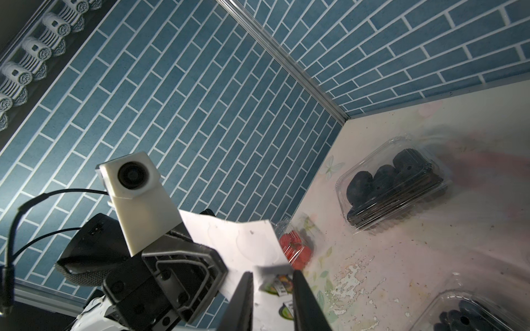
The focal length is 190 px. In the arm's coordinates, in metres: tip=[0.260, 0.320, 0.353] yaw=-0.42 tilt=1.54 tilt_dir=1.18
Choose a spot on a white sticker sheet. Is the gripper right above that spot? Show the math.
White sticker sheet: at (243, 240)
Spot straight below the gripper: (268, 277)
Offset right in the picture ≈ 0.008 m, after correcting for the viewing angle (in raw pixels, the point is left of the landing spot)
Offset up in the picture ≈ 0.004 m
Picture right, in the arm's axes = (cos(yaw), sin(yaw)) = (cos(-0.42), sin(-0.42)) = (0.913, -0.408)
Picture up, in the arm's axes = (-sin(yaw), cos(yaw)) = (0.408, 0.913)
Move = offset right · picture right + offset up · picture up = 0.008 · (0.913, -0.408) + 0.004 · (0.408, 0.913) = (0.009, 0.000) m
Target = tip + move = (0.260, 0.320) + (0.009, 0.000) = (0.269, 0.320) m
Length of the move = √(0.009² + 0.000²) = 0.009 m
Lined up (within 0.02 m)? 0.009 < 0.02, so yes
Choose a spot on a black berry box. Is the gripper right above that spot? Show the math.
Black berry box: at (392, 186)
Spot straight below the gripper: (268, 277)
Offset right in the picture ≈ 0.068 m
Offset up in the picture ≈ 0.253 m
Picture right, in the arm's axes = (cos(yaw), sin(yaw)) = (cos(-0.42), sin(-0.42)) = (0.913, -0.408)
Picture up, in the arm's axes = (-sin(yaw), cos(yaw)) = (0.408, 0.913)
Move = offset right · picture right + offset up · picture up = 0.068 · (0.913, -0.408) + 0.253 · (0.408, 0.913) = (0.165, 0.203) m
Target = tip + move = (0.260, 0.320) + (0.165, 0.203) = (0.425, 0.523) m
Length of the move = √(0.165² + 0.203²) = 0.262 m
Lined up (within 0.02 m)? 0.262 ≥ 0.02, so no
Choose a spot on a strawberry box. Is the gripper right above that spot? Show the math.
Strawberry box: at (295, 249)
Spot straight below the gripper: (268, 277)
Offset right in the picture ≈ -0.211 m, after correcting for the viewing angle (in raw pixels, the point is right of the landing spot)
Offset up in the picture ≈ 0.293 m
Picture right, in the arm's axes = (cos(yaw), sin(yaw)) = (cos(-0.42), sin(-0.42)) = (0.913, -0.408)
Picture up, in the arm's axes = (-sin(yaw), cos(yaw)) = (0.408, 0.913)
Move = offset right · picture right + offset up · picture up = -0.211 · (0.913, -0.408) + 0.293 · (0.408, 0.913) = (-0.073, 0.354) m
Target = tip + move = (0.260, 0.320) + (-0.073, 0.354) = (0.187, 0.674) m
Length of the move = √((-0.073)² + 0.354²) = 0.361 m
Lined up (within 0.02 m)? 0.361 ≥ 0.02, so no
